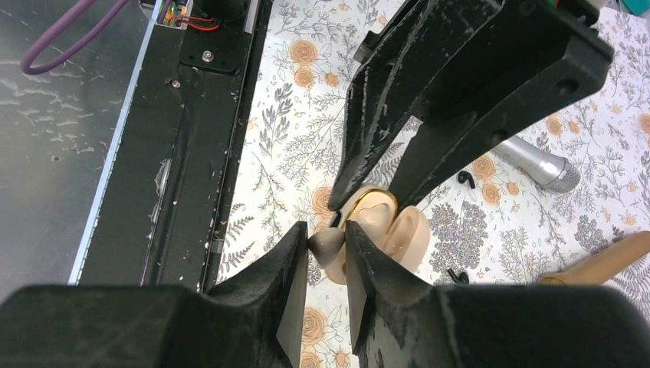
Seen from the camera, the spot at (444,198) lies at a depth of 45.3 cm.
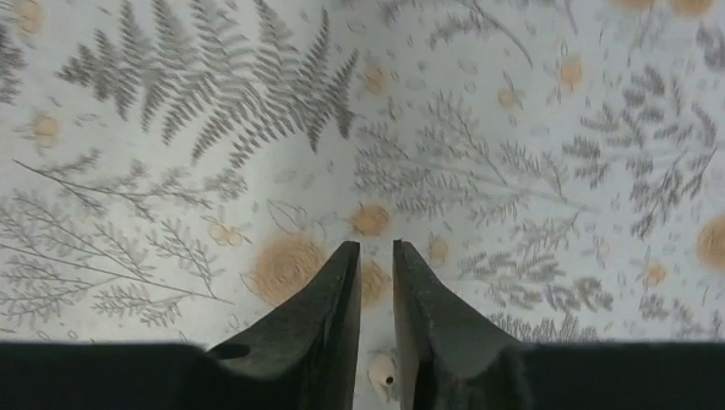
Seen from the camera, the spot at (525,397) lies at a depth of 3.2 cm.
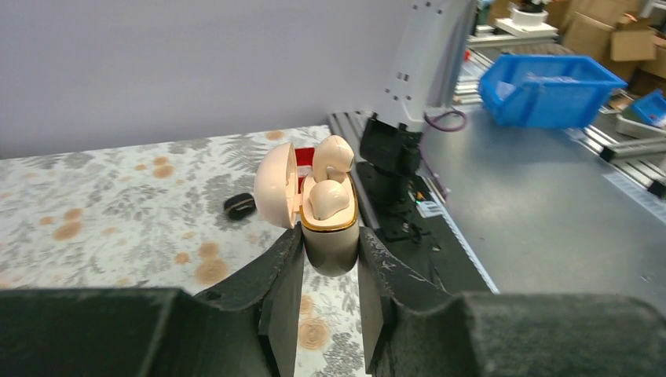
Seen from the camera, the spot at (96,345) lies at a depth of 3.0 cm.
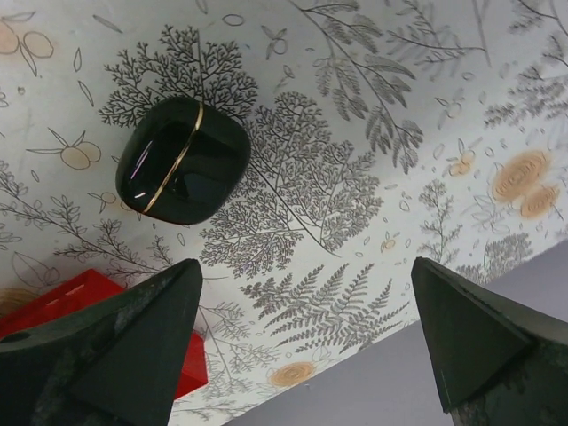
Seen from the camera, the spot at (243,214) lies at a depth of 20.0 cm.
